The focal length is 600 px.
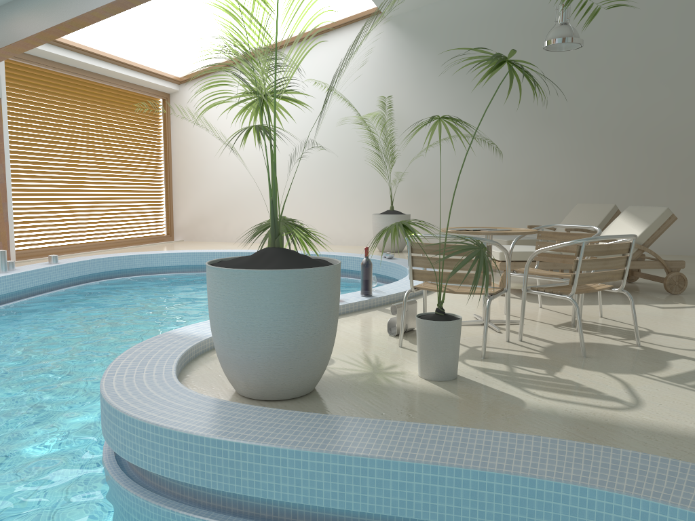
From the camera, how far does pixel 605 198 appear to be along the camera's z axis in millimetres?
10142

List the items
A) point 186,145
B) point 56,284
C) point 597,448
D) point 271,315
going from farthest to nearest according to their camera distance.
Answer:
point 186,145, point 56,284, point 271,315, point 597,448

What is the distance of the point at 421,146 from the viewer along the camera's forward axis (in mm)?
10935

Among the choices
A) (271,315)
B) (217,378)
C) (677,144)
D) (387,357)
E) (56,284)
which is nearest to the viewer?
(271,315)

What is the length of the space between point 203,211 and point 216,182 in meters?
0.66

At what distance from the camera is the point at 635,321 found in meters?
3.93

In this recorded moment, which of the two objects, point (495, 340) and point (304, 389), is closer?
point (304, 389)

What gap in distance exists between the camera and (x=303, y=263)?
283cm

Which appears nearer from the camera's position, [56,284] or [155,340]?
[155,340]

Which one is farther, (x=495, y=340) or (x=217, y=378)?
(x=495, y=340)

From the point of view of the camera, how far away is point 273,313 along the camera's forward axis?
2.67 metres

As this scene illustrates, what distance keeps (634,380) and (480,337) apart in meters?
1.13

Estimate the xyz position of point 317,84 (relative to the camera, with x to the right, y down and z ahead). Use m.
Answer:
(-0.54, -3.14, 10.74)

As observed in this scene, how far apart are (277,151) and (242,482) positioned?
10.0 m

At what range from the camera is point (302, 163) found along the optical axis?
11.6m

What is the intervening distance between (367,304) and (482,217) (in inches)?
242

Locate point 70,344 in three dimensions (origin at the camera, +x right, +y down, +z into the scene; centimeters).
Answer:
(-227, 69, 493)

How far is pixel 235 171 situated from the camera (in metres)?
12.0

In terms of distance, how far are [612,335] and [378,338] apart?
5.41ft

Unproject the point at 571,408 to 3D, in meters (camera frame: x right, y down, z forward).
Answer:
(1.03, 0.68, 2.76)

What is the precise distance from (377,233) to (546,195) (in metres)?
3.03

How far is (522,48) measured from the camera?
33.7 ft

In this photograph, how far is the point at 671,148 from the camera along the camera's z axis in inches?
385
